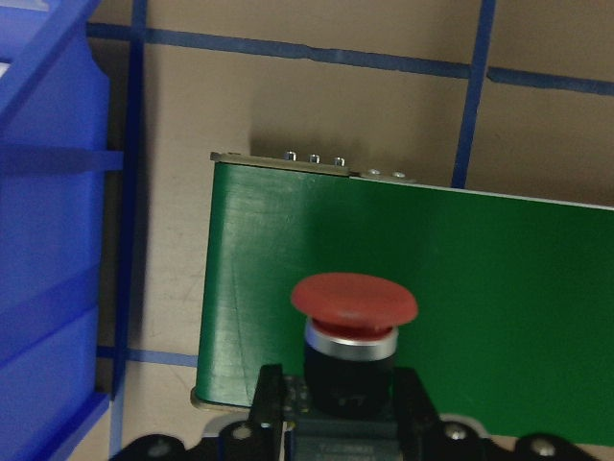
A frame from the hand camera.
<question>depth of the red button at x=354, y=299
Use centimeters. Leave out the unit.</question>
<answer>14.5</answer>
<question>I'm wondering how far the red button at x=354, y=299 is from the surface at x=122, y=328. Use centimeters. Leave out the unit.</question>
<answer>26.3</answer>
<question>I need to know: is the surface at x=49, y=28 nearer the camera than the surface at x=408, y=430 is? Yes or no?</question>
<answer>no</answer>
<question>depth of the surface at x=190, y=222
Use centimeters. Leave out the unit.</question>
<answer>33.0</answer>
